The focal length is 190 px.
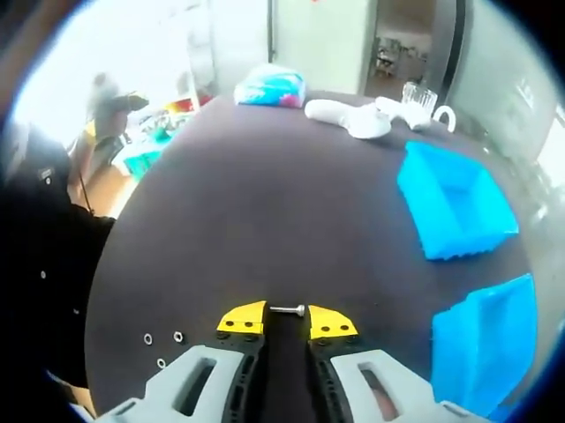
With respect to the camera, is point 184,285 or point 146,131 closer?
point 184,285

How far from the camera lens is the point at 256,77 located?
0.943 feet

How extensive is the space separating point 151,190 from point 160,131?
1311 mm

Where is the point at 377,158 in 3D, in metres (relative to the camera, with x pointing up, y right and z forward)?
(0.077, 0.113, 0.218)

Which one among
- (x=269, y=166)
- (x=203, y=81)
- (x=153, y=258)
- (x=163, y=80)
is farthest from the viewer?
(x=203, y=81)

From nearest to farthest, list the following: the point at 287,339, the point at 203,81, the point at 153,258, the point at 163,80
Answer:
the point at 287,339, the point at 153,258, the point at 163,80, the point at 203,81

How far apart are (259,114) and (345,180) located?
0.687ft

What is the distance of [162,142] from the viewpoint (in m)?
1.035

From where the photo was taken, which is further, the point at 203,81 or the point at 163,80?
the point at 203,81

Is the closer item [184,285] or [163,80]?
[184,285]

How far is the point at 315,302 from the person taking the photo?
0.122 metres

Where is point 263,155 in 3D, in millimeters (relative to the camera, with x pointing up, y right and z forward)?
(75, -34, 217)

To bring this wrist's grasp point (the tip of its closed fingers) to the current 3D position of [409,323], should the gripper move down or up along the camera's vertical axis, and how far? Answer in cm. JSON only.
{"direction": "down", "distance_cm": 2.8}

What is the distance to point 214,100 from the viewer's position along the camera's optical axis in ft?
1.187

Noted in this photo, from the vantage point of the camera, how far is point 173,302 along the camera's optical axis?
0.383 ft

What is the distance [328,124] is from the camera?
267 millimetres

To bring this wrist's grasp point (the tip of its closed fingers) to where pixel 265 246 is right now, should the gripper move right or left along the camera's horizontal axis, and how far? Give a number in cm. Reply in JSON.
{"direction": "left", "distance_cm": 3.2}

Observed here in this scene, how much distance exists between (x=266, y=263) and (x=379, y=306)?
0.305 ft

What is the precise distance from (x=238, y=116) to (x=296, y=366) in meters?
0.353

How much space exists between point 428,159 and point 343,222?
0.134 meters

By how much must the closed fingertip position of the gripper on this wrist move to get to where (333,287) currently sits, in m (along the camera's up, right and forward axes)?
(0.003, 0.019, 0.000)

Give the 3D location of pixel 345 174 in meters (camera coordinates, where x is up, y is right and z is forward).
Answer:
(0.047, 0.060, 0.197)

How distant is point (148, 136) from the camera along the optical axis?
1.039 m

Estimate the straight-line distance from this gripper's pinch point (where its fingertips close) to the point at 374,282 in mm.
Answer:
53

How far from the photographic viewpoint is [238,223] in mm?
161

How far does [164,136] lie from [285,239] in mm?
1440

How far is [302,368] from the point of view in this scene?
3.69 inches
